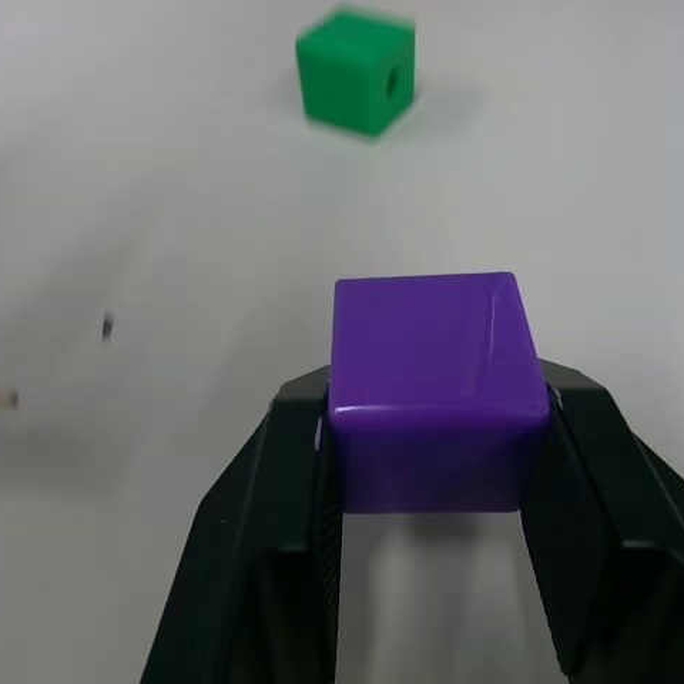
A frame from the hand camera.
### Is the width of the purple block at (436, 385) above 1.5 centimeters? Return a boolean.
true

